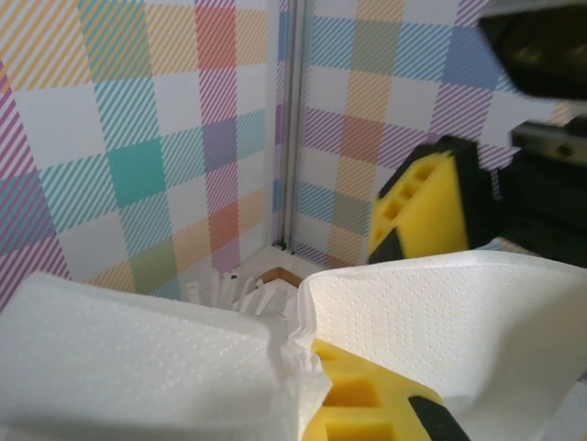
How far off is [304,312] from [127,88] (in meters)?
0.492

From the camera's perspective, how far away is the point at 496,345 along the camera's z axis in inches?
4.89

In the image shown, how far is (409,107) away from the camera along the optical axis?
0.676 meters

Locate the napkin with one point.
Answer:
(138, 358)

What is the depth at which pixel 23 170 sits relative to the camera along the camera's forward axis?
16.01 inches

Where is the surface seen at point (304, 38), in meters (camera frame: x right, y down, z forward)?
(0.034, -0.369, 0.721)

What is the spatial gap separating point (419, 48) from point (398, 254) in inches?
23.19

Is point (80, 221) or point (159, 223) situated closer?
point (80, 221)

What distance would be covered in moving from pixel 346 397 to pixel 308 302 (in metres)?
0.023

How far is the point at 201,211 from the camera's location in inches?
26.68

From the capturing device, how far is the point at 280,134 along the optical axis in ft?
2.673

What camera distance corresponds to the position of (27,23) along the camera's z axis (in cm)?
36.7

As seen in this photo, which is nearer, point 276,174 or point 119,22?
point 119,22

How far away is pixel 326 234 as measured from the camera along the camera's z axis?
902mm

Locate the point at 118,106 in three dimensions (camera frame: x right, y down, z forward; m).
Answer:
(-0.226, -0.154, 0.477)

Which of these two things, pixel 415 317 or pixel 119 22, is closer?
pixel 415 317

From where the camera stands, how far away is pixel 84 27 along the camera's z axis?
1.351 feet
